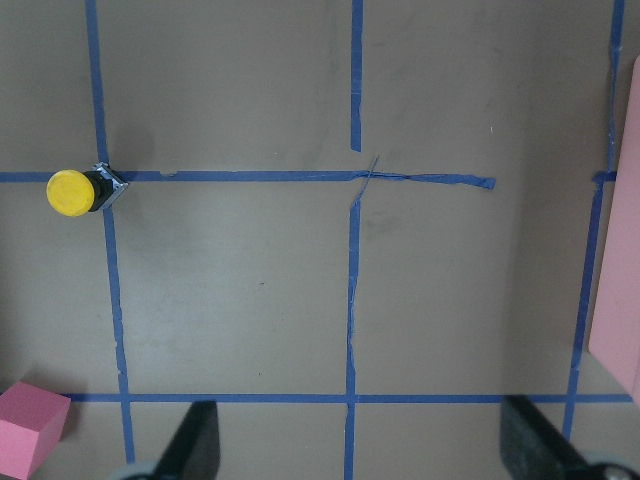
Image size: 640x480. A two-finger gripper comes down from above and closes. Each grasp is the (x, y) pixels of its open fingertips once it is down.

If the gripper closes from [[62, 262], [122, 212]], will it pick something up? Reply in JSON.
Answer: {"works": false, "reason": "slips"}

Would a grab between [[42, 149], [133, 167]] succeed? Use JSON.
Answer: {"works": false, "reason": "slips"}

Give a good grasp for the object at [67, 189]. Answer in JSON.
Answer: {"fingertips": [[78, 156], [96, 223]]}

